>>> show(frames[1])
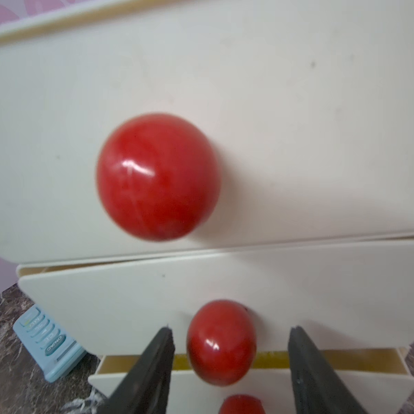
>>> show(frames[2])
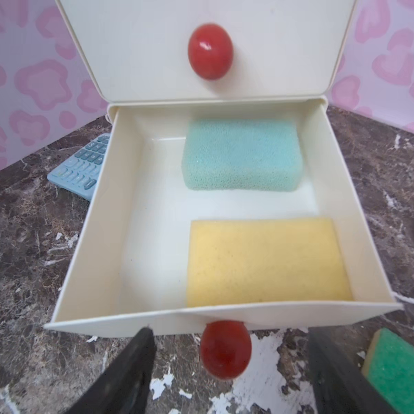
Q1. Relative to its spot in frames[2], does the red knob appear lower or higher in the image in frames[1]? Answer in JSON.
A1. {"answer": "lower"}

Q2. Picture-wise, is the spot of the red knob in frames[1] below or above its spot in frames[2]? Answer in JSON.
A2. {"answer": "below"}

